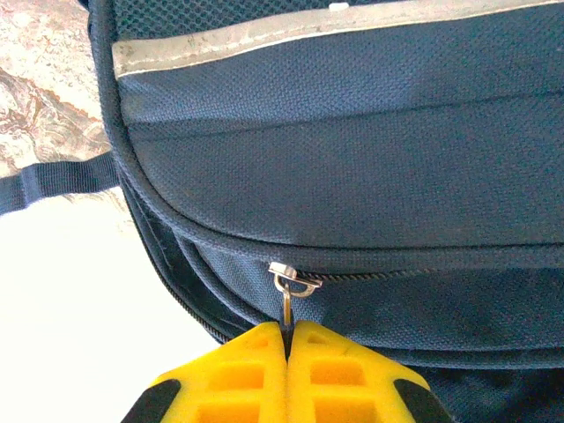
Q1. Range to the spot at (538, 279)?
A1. Roughly 100 mm from the viewpoint.

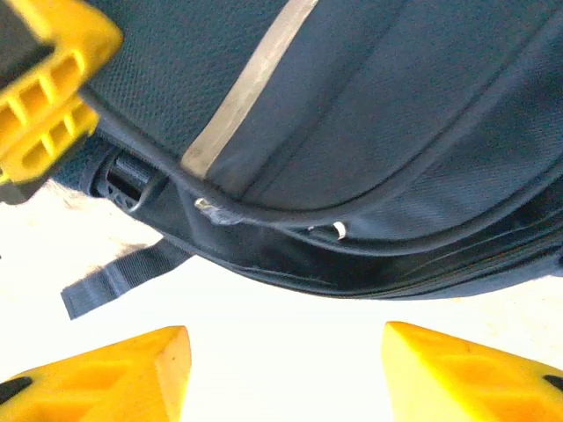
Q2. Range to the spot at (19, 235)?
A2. Roughly 268 mm from the viewpoint.

